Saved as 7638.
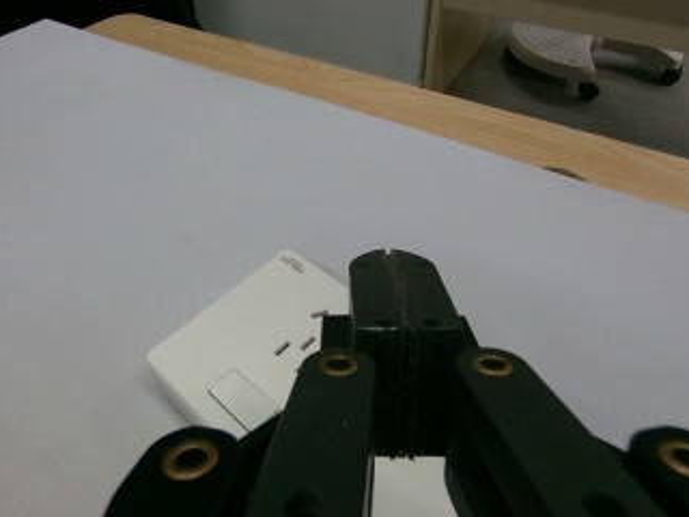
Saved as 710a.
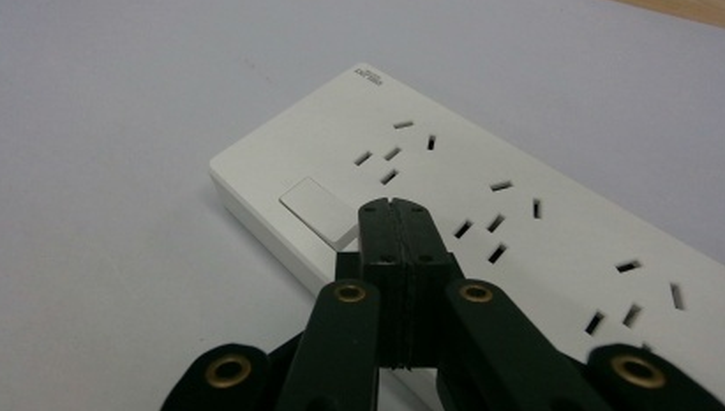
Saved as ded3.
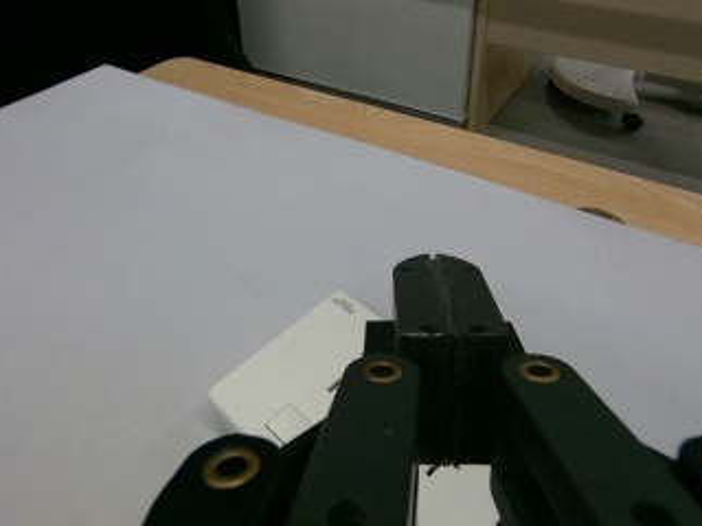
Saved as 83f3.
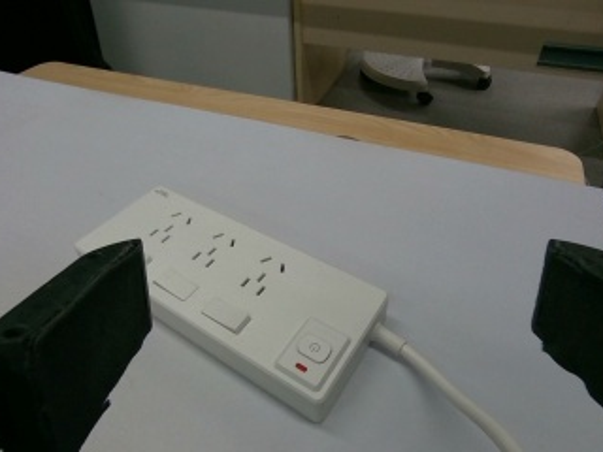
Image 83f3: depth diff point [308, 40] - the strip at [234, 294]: 1.200 m
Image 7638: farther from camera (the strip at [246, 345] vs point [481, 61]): Point [481, 61]
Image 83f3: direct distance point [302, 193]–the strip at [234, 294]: 0.142 m
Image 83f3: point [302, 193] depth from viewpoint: 0.373 m
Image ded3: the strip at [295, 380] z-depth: 0.220 m
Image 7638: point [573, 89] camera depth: 1.553 m
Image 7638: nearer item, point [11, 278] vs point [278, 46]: Point [11, 278]
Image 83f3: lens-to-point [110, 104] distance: 0.510 m
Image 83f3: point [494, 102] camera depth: 1.731 m
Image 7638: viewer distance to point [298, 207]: 0.293 m
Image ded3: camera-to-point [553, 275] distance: 0.285 m
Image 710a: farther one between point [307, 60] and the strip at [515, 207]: Point [307, 60]
